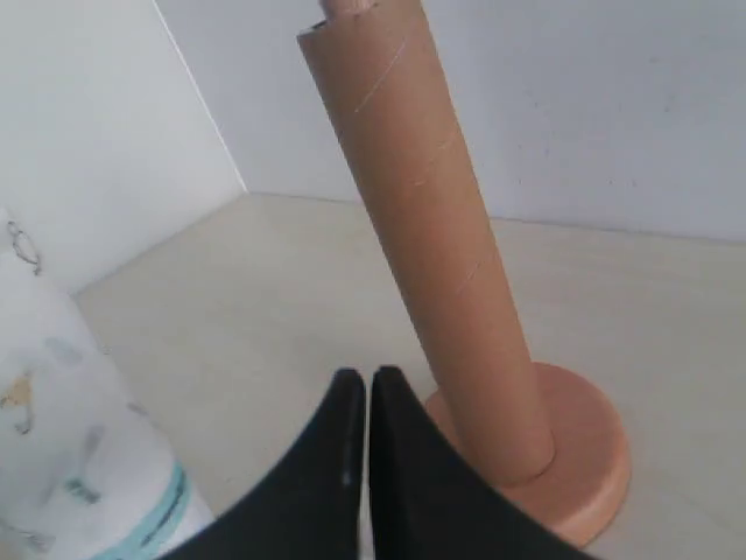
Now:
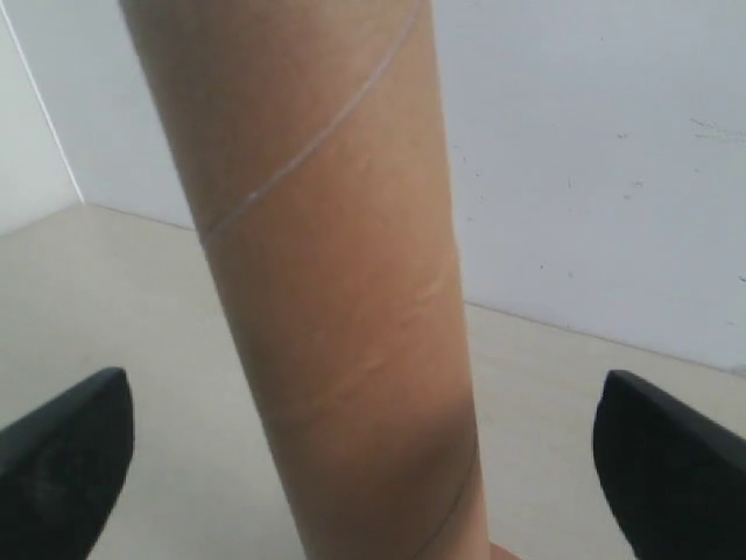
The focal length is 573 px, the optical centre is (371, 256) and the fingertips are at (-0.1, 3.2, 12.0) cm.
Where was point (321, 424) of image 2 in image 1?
[401, 217]
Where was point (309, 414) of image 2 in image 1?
[395, 212]
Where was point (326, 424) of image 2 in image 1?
[403, 217]
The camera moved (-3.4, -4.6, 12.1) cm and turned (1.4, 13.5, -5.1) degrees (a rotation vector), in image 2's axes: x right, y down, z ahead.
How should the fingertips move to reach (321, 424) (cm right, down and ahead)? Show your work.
Same point in image 1: (401, 217)
Lens distortion: small
Corrected for the turn = (401, 217) rotated by (-1.4, -13.5, 5.1) degrees = (268, 227)
Shift in y = 227 - 424 = -197 px
Pixels from centre = 227 - 256 = -29 px
Depth = (focal length × move down - pixels from centre × move ahead) / shift = (573 × (-4.6) - (-29) × 12.1) / (-197) = (-2635.8 - (-350.9)) / (-197) = -2284.9 / (-197) = 11.6 cm
Right of the camera = (x - centre x) × depth / focal length = (321 - 371) × 11.6 / 573 = -1.0 cm
Down from the camera = (y - centre y) × depth / focal length = (424 - 256) × 11.6 / 573 = 3.4 cm
From the fingertips = (right, down, depth) - fingertips = (-1.0, 3.4, 11.6) - (-0.1, 3.2, 12.0) = (-0.9, 0.2, -0.4) cm
If I closed now, would that point be between the fingertips? yes
